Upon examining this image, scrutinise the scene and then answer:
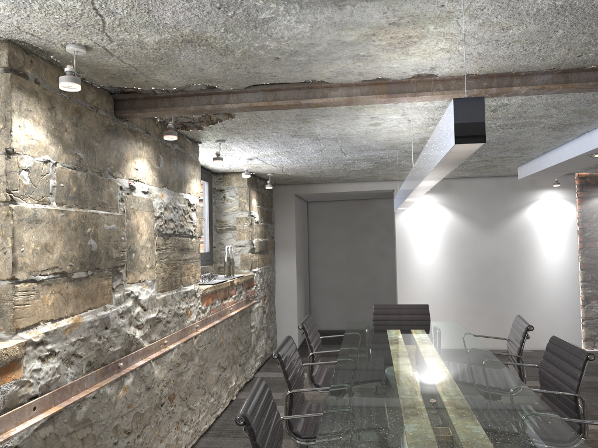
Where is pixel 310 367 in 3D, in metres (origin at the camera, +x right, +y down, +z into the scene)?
(0.08, 0.97, 3.50)

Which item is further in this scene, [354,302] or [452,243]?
[354,302]

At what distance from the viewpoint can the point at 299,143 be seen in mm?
3952

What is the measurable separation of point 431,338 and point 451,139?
2562mm

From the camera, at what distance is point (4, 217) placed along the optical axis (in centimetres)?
182

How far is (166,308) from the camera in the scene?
125 inches

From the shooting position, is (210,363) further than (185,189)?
Yes

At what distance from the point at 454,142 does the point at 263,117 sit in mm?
2006

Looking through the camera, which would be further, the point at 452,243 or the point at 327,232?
the point at 327,232

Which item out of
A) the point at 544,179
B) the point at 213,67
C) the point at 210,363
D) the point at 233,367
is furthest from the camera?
the point at 544,179

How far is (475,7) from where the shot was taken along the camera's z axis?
66.4 inches

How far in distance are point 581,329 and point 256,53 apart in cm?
586

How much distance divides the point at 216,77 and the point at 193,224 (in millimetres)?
1532

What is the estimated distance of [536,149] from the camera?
176 inches

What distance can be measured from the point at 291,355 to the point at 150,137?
1485 mm

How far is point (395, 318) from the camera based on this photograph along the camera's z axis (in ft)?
14.5

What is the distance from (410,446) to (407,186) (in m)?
1.42

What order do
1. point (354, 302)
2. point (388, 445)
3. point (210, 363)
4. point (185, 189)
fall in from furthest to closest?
point (354, 302)
point (210, 363)
point (185, 189)
point (388, 445)

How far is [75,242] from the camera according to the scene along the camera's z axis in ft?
7.23

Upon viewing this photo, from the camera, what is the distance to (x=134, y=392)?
2722 millimetres

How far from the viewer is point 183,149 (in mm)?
3547

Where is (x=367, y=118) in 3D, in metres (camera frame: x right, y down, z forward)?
(0.42, -0.65, 3.19)

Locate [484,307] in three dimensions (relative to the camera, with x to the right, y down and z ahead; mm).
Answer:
(2309, 1040, 6429)
